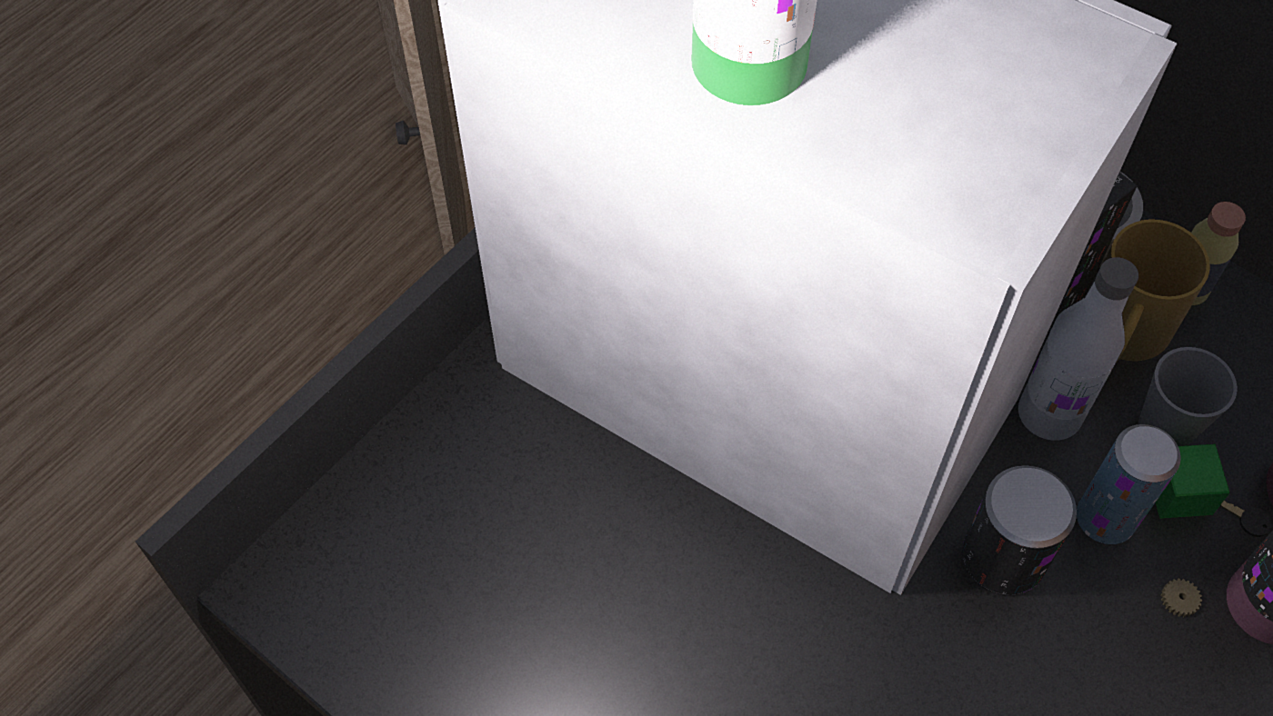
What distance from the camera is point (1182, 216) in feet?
6.540

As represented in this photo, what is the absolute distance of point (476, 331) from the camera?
4.693 feet

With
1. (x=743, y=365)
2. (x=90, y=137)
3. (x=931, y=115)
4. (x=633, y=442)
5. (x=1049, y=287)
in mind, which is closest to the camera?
(x=931, y=115)

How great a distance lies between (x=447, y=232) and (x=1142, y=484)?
0.899m

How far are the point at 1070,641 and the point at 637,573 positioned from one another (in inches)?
14.76

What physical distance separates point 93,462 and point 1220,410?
1519mm

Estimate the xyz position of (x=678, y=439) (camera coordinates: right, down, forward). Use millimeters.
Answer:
(37, 71, 1302)

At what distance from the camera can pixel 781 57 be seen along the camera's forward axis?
3.007ft

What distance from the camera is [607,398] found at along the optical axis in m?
1.323

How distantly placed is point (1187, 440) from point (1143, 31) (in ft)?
1.586

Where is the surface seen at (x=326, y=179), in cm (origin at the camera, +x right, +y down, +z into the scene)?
(-49.2, -28.4, 235.9)

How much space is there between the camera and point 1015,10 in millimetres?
992

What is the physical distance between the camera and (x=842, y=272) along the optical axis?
0.964 metres

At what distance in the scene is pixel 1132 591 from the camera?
50.89 inches

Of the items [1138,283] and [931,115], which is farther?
[1138,283]

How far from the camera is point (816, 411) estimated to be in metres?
1.123

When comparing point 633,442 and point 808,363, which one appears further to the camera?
point 633,442
